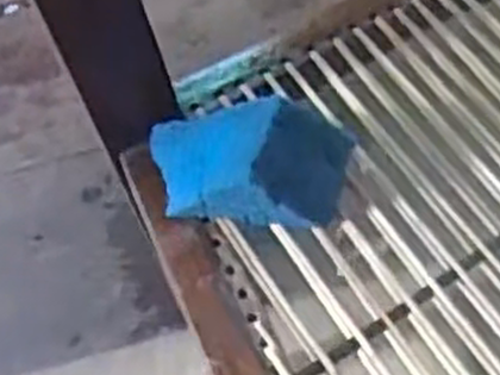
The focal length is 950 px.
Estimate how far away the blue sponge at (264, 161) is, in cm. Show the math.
Edge pixels: (149, 138), (353, 149)
Actual size ≈ 10.5 cm
Size in the image = √((353 - 149)² + (149 - 138)²) = 204 px
Distance from the camera = focal length · actual size / size in the image = 950 · 10.5 / 204 = 48.9 cm
